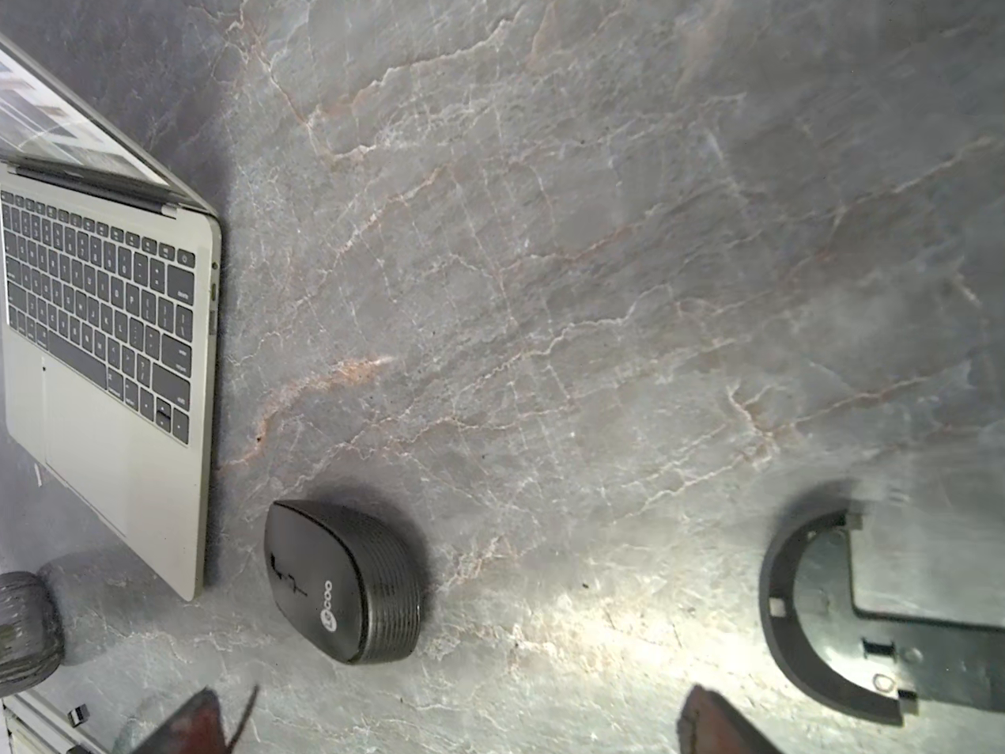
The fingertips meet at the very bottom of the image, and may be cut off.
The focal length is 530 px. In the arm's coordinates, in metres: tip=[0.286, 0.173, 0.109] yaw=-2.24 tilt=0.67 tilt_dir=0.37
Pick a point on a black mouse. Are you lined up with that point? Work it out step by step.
Black mouse: pixel (345, 589)
Going straight down, the gripper lands at: (621, 552)
Gap right in the picture ≈ -0.099 m
Gap up in the picture ≈ -0.028 m
Picture right, in the arm's axes = (cos(yaw), sin(yaw)) = (cos(-2.24), sin(-2.24)) = (-0.620, -0.784)
Picture up, in the arm's axes = (-sin(yaw), cos(yaw)) = (0.784, -0.620)
Move = gap right × picture right + gap up × picture up = -0.099 × (-0.620, -0.784) + (-0.028) × (0.784, -0.620) = (0.039, 0.095) m
New position = tip + move = (0.286, 0.173) + (0.039, 0.095) = (0.325, 0.268) m
Length of the move = √(0.039² + 0.095²) = 0.103 m
Lined up (within 0.02 m)? 0.103 ≥ 0.02, so no
